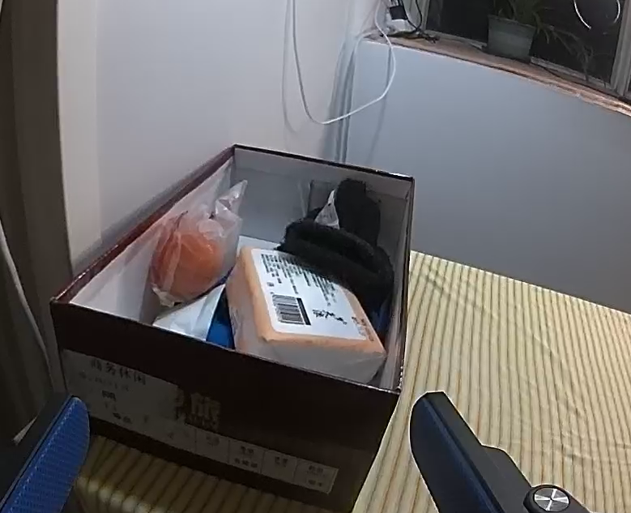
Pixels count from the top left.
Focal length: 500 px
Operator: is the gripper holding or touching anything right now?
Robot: No, the gripper doesn't appear to be holding anything.
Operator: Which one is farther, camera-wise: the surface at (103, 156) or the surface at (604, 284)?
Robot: surface at (604, 284)
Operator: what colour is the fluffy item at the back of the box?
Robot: The fluffy item is black.
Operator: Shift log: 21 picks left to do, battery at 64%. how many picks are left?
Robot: There are 21 picks left to do.
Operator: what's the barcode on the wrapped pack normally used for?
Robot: It is scanned to identify the product, for example at a checkout.
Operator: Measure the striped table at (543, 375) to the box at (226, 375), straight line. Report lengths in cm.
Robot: 30.1
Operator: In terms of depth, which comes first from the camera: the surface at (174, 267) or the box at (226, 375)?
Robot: box at (226, 375)
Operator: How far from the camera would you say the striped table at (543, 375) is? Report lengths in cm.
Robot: 39.9
